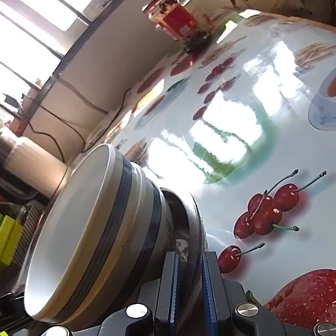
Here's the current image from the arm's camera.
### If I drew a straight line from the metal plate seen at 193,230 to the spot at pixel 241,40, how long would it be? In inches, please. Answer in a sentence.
As the crow flies, the metal plate seen at 193,230 to the spot at pixel 241,40 is 12.6 inches.

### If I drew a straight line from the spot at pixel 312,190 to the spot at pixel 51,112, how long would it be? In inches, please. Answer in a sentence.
As the crow flies, the spot at pixel 312,190 to the spot at pixel 51,112 is 33.5 inches.

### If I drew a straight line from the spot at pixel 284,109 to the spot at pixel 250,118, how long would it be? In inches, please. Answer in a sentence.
As the crow flies, the spot at pixel 284,109 to the spot at pixel 250,118 is 1.3 inches.

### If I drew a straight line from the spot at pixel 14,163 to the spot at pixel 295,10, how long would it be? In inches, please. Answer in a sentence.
As the crow flies, the spot at pixel 14,163 to the spot at pixel 295,10 is 29.4 inches.

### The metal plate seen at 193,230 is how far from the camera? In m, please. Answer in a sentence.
The distance from the camera to the metal plate seen at 193,230 is 0.128 metres.

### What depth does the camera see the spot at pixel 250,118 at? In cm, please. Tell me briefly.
The depth of the spot at pixel 250,118 is 21.7 centimetres.

